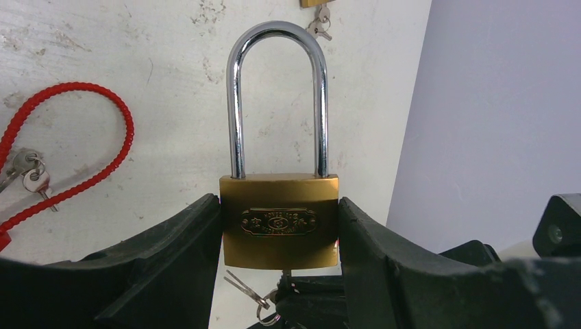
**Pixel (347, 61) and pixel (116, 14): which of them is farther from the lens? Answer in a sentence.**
The more distant is pixel (347, 61).

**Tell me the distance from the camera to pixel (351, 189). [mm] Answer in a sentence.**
That's 516 mm.

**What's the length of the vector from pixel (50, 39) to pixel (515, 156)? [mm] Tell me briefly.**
Approximately 712 mm.

